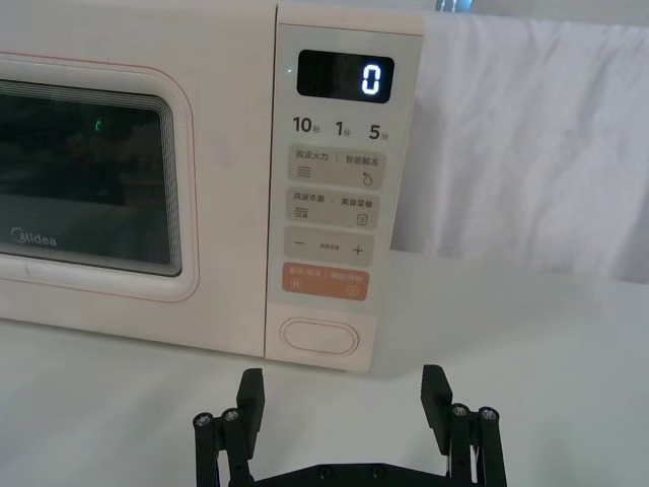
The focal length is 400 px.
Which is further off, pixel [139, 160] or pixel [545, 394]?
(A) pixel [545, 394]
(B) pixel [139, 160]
(A) pixel [545, 394]
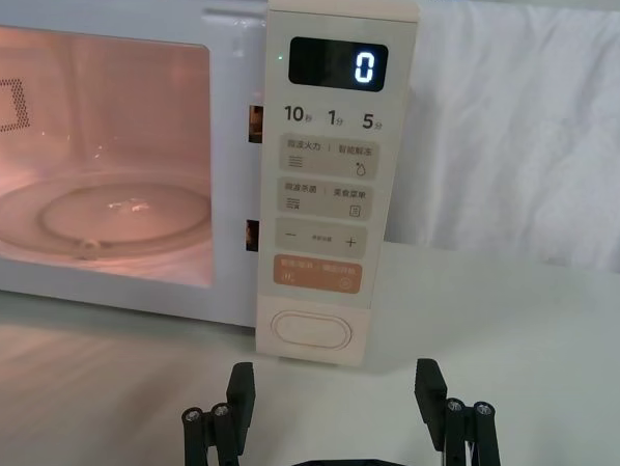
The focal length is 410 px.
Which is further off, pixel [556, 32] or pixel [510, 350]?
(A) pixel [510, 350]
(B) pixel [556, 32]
(B) pixel [556, 32]
